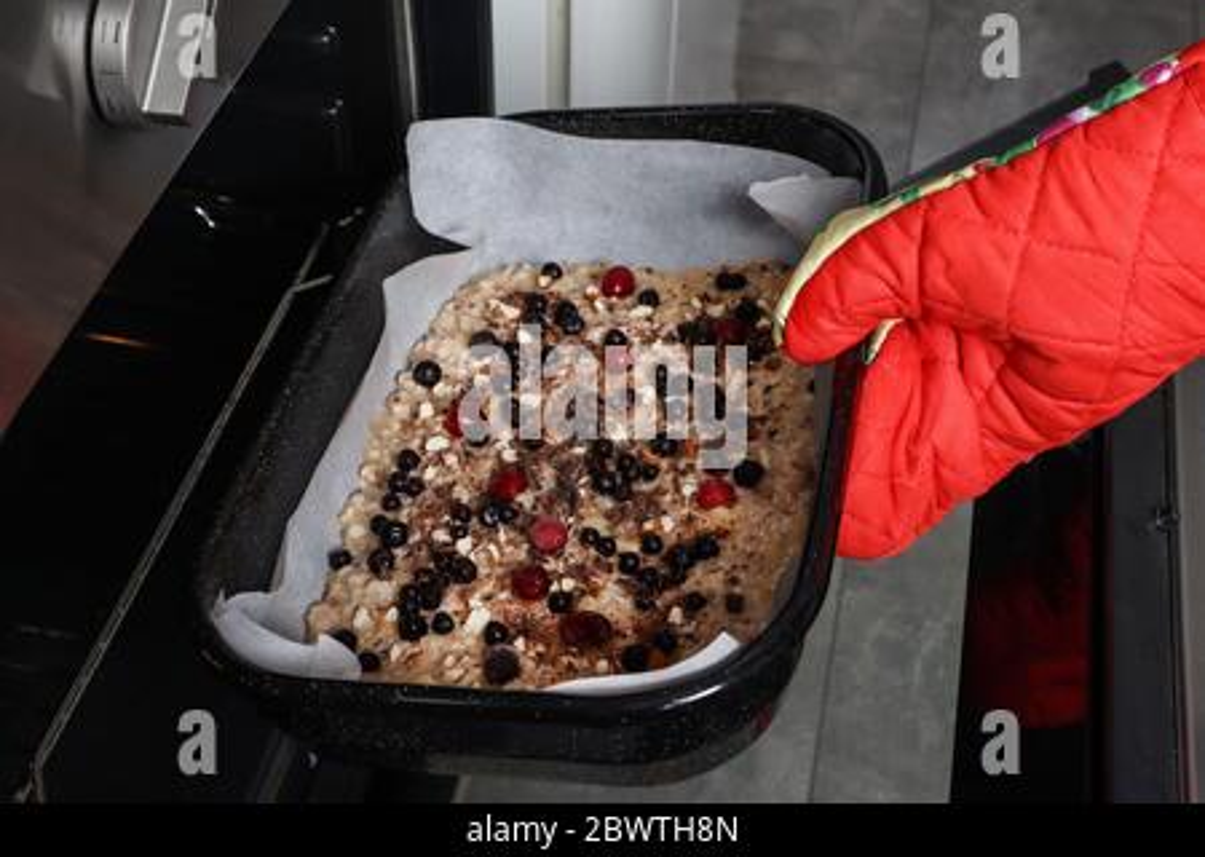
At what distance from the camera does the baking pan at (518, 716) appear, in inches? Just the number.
32.7
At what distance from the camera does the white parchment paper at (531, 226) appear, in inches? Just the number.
41.5
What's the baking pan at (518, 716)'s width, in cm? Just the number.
29.1
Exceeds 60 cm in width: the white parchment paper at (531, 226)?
No
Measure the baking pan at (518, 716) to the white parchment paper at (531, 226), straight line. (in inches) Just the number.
11.8
